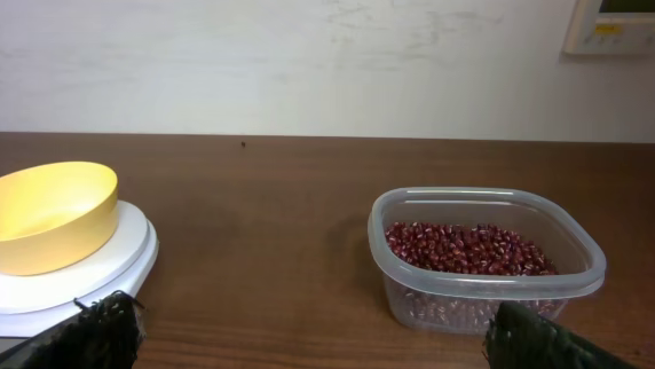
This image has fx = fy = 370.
Compared with point <290, 140>, is point <576, 204> farther from the camera? -> No
Along the viewing direction, how far away is point <363, 210>? (Unit: cm) No need to be exact. Number only. -> 44
How far away does point <653, 128> sit from the point where this was shot? (Unit: cm) No need to be exact. Number only. -> 61
Tell me the distance between point <653, 128> and point <46, 204>. (Unit: cm) No need to be exact. Number only. -> 85
Give me the difference in range between point <164, 147> and point <231, 235>, the first being farther. (Unit: cm) No need to be exact. Number only. -> 19
